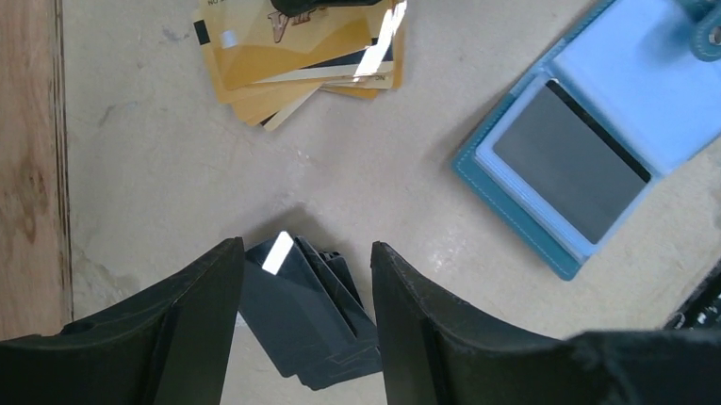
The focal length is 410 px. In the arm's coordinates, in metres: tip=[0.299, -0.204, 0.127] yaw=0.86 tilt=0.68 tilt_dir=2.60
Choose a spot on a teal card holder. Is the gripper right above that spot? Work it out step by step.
Teal card holder: at (605, 117)
Going straight down, the gripper lands at: (337, 189)
Gap right in the image ≈ 0.153 m
Gap up in the image ≈ 0.048 m
Image right, in the arm's axes = (cos(yaw), sin(yaw)) = (cos(0.86), sin(0.86)) = (0.652, 0.758)
Image up, in the arm's axes = (-sin(yaw), cos(yaw)) = (-0.758, 0.652)
Move = gap right × image right + gap up × image up = 0.153 × (0.652, 0.758) + 0.048 × (-0.758, 0.652) = (0.063, 0.147) m
Target = tip + move = (0.299, -0.204) + (0.063, 0.147) = (0.362, -0.057) m
Distance to move = √(0.063² + 0.147²) = 0.160 m
Lined up (within 0.02 m)? 0.160 ≥ 0.02, so no
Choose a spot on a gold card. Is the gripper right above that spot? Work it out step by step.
Gold card: at (267, 44)
Going straight down, the gripper lands at: (337, 189)
Gap right in the image ≈ -0.037 m
Gap up in the image ≈ 0.086 m
Image right, in the arm's axes = (cos(yaw), sin(yaw)) = (cos(0.86), sin(0.86)) = (0.652, 0.758)
Image up, in the arm's axes = (-sin(yaw), cos(yaw)) = (-0.758, 0.652)
Move = gap right × image right + gap up × image up = -0.037 × (0.652, 0.758) + 0.086 × (-0.758, 0.652) = (-0.089, 0.028) m
Target = tip + move = (0.299, -0.204) + (-0.089, 0.028) = (0.210, -0.176) m
Distance to move = √((-0.089)² + 0.028²) = 0.093 m
Lined up (within 0.02 m)? 0.093 ≥ 0.02, so no
